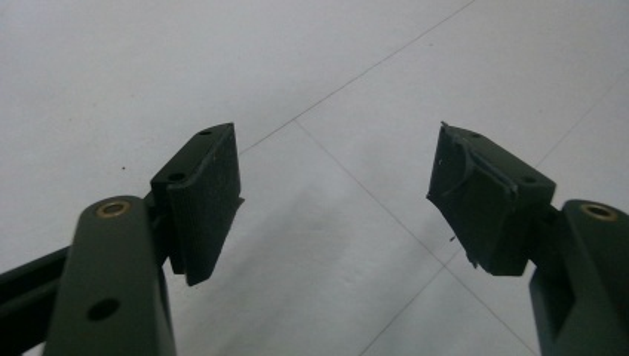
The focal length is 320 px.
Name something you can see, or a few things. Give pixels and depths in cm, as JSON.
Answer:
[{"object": "white table sheet", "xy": [221, 67], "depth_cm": 17.4}]

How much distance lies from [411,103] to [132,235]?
0.463 ft

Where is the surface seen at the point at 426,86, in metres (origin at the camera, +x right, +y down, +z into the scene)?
(0.059, -0.048, 0.170)

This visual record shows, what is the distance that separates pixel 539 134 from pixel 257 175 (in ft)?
0.455

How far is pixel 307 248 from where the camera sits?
0.423 feet

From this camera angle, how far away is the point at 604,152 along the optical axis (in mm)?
155

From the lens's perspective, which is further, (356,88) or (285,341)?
(356,88)

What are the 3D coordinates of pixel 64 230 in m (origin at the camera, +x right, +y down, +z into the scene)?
(-0.101, 0.021, 0.128)

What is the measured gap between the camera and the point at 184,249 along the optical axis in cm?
8.1

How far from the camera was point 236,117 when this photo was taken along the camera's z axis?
0.519 feet

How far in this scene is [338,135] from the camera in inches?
6.11

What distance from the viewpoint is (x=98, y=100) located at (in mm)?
161

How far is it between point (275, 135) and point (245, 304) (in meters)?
0.076

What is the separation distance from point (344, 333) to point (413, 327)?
25 millimetres

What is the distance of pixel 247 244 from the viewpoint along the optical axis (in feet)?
0.423

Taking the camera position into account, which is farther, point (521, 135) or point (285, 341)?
point (521, 135)

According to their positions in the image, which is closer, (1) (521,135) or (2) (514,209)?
(2) (514,209)

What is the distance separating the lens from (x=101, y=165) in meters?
0.143
